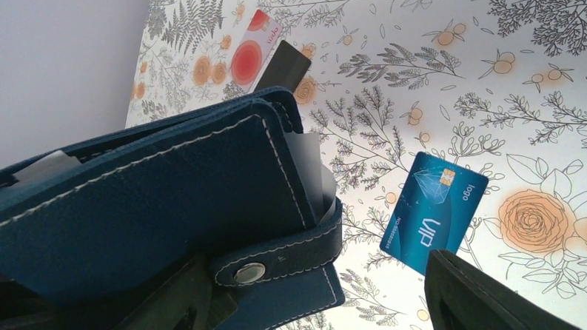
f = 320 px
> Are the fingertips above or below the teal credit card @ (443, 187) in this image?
Below.
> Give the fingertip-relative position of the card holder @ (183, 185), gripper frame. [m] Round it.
0.03 meters left, 0.03 meters up, 0.01 meters back.
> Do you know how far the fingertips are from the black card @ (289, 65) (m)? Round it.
0.27 meters.
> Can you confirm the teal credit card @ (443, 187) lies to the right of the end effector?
Yes.
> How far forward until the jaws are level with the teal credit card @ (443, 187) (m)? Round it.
0.13 meters.
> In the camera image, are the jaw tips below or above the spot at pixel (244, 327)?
Above.
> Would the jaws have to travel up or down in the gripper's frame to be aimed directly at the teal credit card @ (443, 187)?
Down.
